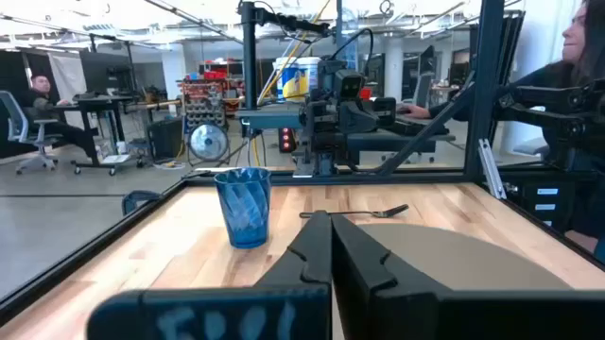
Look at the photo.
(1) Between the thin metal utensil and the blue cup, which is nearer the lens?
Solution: The blue cup
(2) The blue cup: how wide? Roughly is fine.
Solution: 6 centimetres
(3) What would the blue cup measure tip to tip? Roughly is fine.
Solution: 10 centimetres
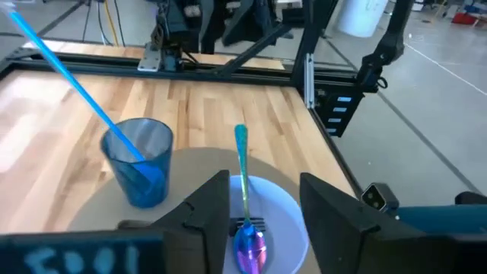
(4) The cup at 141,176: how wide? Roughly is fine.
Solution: 7 centimetres
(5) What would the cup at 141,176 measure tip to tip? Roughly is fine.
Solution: 13 centimetres
